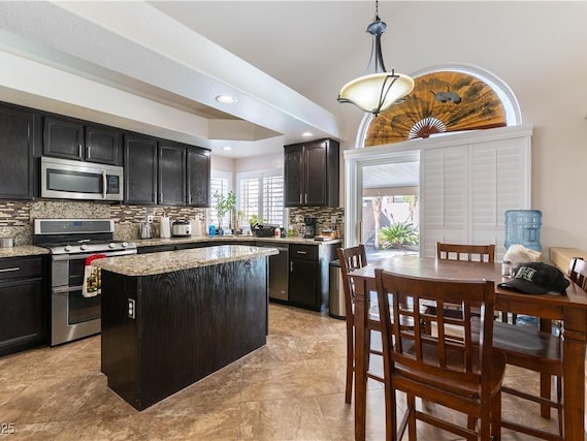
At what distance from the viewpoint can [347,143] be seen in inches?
166

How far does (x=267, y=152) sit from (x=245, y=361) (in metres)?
3.51

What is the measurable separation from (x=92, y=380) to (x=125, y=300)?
0.88 m

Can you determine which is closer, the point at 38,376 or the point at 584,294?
the point at 584,294

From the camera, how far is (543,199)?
2.99m

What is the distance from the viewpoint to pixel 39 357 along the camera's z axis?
260 centimetres

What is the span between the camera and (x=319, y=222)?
15.2 feet

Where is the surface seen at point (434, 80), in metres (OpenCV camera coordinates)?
(1.66, -1.65, 3.57)

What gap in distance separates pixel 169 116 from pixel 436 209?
3393 millimetres

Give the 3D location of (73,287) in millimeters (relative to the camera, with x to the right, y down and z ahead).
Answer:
(-2147, 655, 2879)

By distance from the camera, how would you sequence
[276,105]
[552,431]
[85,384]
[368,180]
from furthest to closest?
1. [368,180]
2. [276,105]
3. [85,384]
4. [552,431]

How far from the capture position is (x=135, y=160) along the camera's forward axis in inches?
150

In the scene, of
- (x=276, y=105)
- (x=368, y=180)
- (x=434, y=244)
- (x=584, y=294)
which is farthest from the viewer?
(x=368, y=180)

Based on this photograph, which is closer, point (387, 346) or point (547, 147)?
point (387, 346)

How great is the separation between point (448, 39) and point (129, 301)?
4078mm

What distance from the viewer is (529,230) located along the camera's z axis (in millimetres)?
2936

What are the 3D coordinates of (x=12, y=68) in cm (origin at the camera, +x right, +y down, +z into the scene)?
(-234, -126, 245)

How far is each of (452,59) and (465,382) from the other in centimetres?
344

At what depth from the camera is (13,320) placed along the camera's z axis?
2619mm

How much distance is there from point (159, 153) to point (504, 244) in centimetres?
424

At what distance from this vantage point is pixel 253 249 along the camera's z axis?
108 inches

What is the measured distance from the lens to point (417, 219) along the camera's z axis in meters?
3.76

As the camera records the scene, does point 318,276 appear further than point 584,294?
Yes
